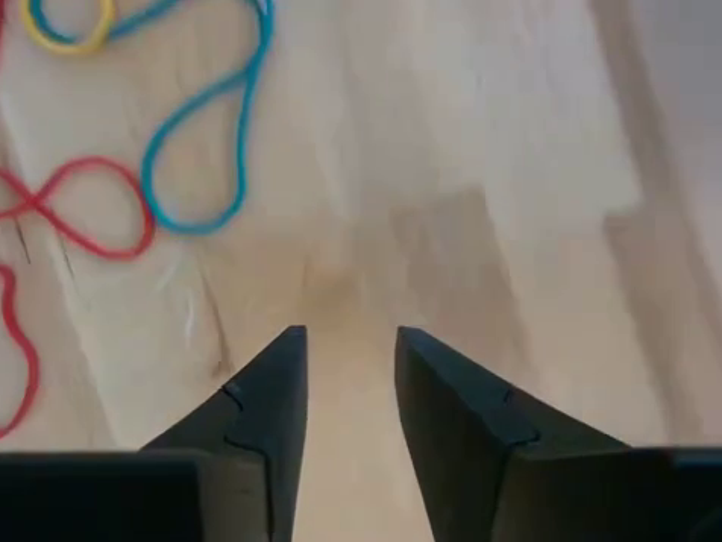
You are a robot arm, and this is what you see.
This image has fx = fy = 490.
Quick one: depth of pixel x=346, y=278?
about 15.1 cm
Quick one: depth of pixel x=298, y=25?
about 14.5 cm
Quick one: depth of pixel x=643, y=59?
about 14.9 cm
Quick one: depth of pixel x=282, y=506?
about 7.0 cm
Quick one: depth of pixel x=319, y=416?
about 15.5 cm
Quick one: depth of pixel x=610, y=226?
about 15.3 cm
